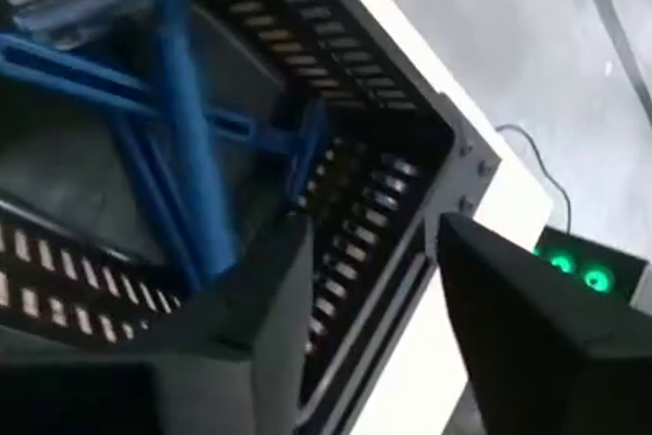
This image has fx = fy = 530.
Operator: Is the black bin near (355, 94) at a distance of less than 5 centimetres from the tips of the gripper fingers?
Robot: No
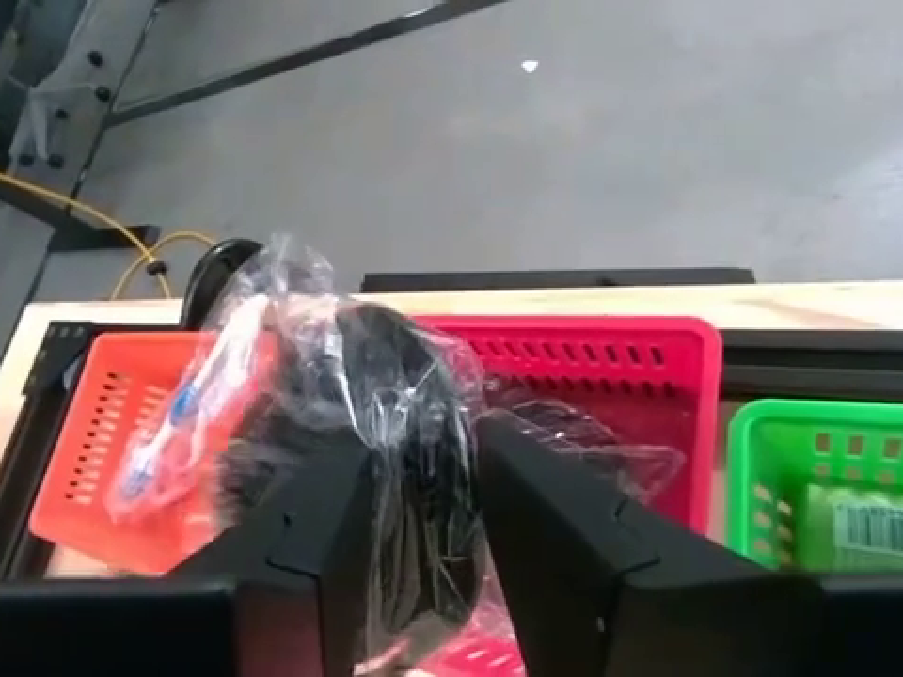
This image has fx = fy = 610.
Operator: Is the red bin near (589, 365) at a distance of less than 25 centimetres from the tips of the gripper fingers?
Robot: Yes
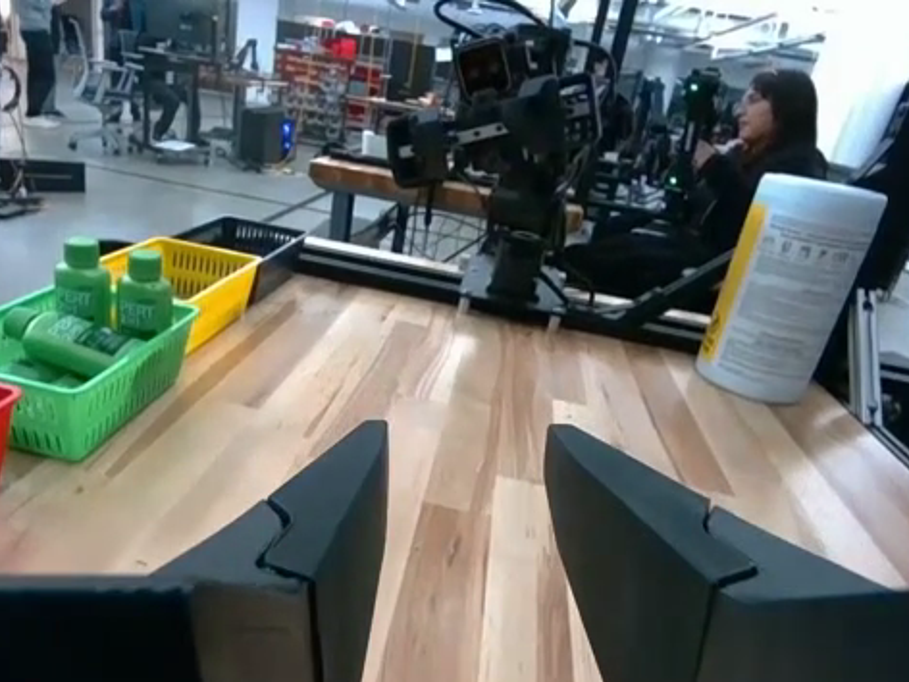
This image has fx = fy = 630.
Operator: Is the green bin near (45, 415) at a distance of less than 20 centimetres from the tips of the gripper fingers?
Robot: No
